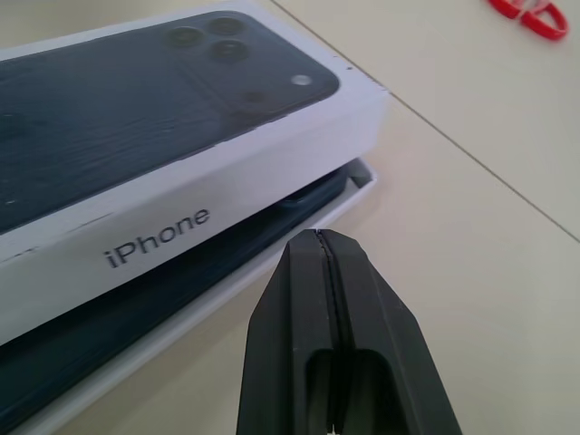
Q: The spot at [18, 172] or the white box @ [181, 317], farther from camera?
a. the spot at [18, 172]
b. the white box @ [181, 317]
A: b.
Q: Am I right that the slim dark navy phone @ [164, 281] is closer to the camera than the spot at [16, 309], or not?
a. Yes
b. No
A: b.
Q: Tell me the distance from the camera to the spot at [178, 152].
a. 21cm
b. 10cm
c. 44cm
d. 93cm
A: b.
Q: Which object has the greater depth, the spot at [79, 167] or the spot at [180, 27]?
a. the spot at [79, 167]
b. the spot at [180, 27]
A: b.
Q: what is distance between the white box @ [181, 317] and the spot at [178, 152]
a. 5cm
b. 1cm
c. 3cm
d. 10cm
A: a.
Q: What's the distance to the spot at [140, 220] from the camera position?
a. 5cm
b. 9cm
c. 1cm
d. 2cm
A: b.
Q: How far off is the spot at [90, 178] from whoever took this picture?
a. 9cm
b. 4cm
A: a.
